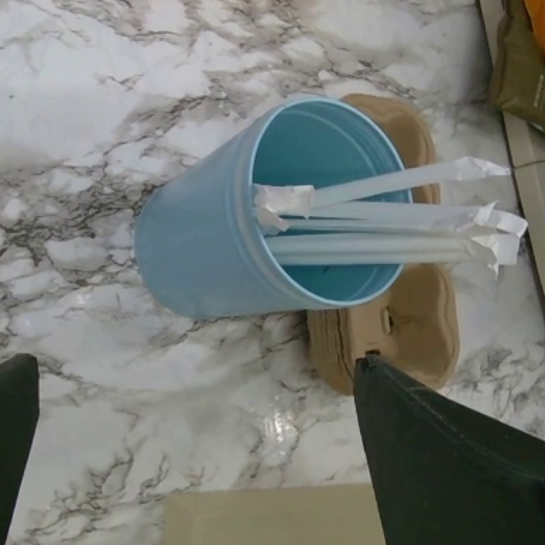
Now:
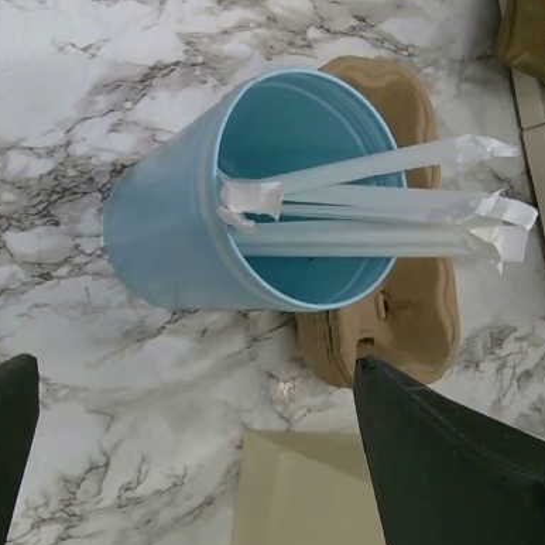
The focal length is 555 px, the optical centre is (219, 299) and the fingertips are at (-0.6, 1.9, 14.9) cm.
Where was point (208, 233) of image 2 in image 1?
[240, 236]
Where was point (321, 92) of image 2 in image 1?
[338, 120]
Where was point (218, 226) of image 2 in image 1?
[251, 229]
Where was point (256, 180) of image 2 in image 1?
[288, 185]
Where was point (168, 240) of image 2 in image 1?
[201, 246]
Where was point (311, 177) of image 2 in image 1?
[329, 194]
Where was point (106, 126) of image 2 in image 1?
[139, 150]
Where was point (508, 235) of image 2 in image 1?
[503, 241]
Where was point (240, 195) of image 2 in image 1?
[276, 197]
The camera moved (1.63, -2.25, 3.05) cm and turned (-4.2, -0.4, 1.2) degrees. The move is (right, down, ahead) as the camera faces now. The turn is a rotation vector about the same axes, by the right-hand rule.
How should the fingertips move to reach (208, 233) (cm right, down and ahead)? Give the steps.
Same point in image 1: (240, 236)
Lens distortion: small
Corrected for the turn = (240, 236) rotated by (4.2, 0.4, -1.2) degrees = (242, 194)
Parallax in y = 194 − 233 = -39 px
Pixels from centre = 194 − 299 = -105 px
Depth = (focal length × move down − pixels from centre × move ahead) / parallax = (555 × (-2.25) − (-105) × 3.05) / (-39) = (-1248.75 − (-320.25)) / (-39) = -928.5 / (-39) = 23.8 cm
Right of the camera = (x − centre x) × depth / focal length = (208 − 219) × 23.8 / 555 = -0.5 cm
Down from the camera = (y − centre y) × depth / focal length = (233 − 299) × 23.8 / 555 = -2.8 cm
Offset = (right, down, depth) − fingertips = (-0.5, -2.8, 23.8) − (-0.6, 1.9, 14.9) = (0.1, -4.7, 8.9) cm
Between the fingers? no
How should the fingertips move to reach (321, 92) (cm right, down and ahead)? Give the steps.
Same point in image 1: (338, 120)
Lens distortion: small
Corrected for the turn = (338, 120) rotated by (4.2, 0.4, -1.2) degrees = (341, 71)
Parallax in y = 71 − 92 = -21 px
Pixels from centre = 71 − 299 = -228 px
Depth = (focal length × move down − pixels from centre × move ahead) / parallax = (555 × (-2.25) − (-228) × 3.05) / (-21) = (-1248.75 − (-695.4)) / (-21) = -553.35 / (-21) = 26.4 cm
Right of the camera = (x − centre x) × depth / focal length = (321 − 219) × 26.4 / 555 = 4.9 cm
Down from the camera = (y − centre y) × depth / focal length = (92 − 299) × 26.4 / 555 = -9.8 cm
Offset = (right, down, depth) − fingertips = (4.9, -9.8, 26.4) − (-0.6, 1.9, 14.9) = (5.5, -11.7, 11.5) cm
Between the fingers? no
